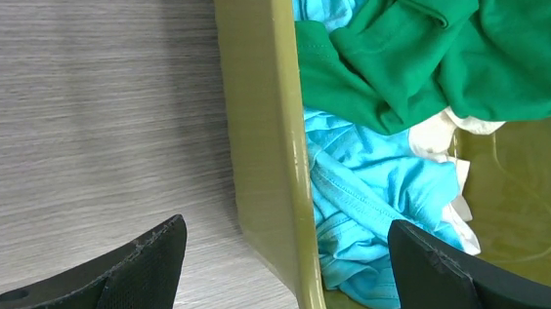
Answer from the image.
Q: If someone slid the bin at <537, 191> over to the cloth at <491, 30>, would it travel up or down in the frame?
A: up
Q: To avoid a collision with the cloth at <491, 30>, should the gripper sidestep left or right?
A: left
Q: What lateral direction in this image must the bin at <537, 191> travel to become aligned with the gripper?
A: left
